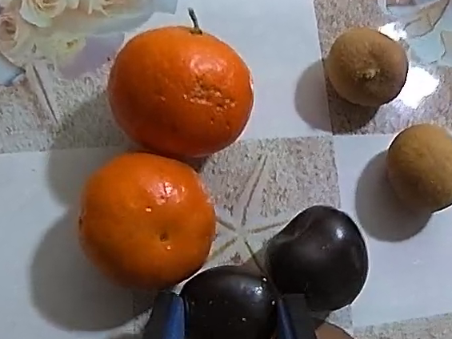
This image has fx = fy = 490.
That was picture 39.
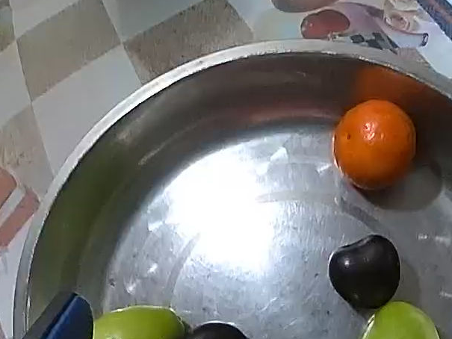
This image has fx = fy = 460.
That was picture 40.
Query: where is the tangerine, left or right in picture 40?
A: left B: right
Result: B
